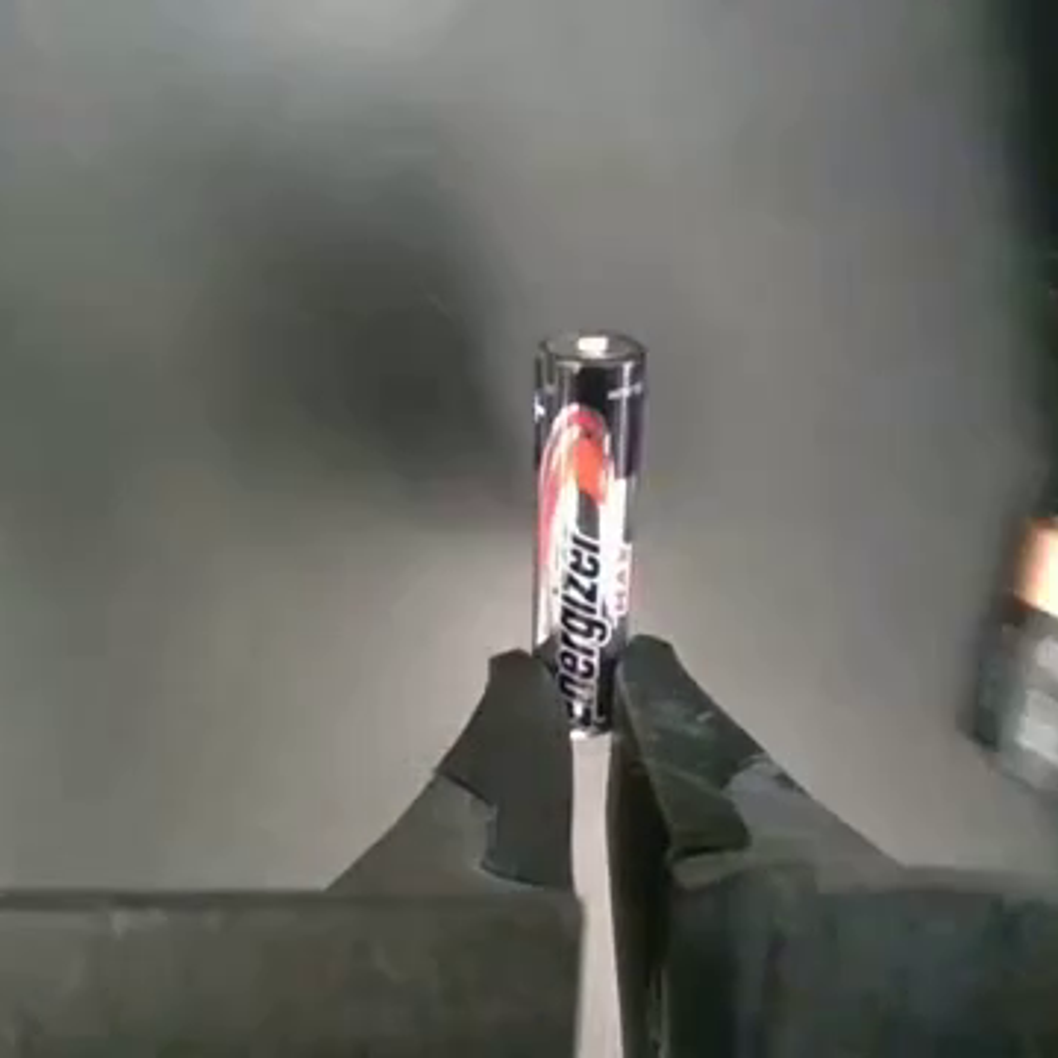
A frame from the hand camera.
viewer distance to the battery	8.6 cm
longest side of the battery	3.6 cm
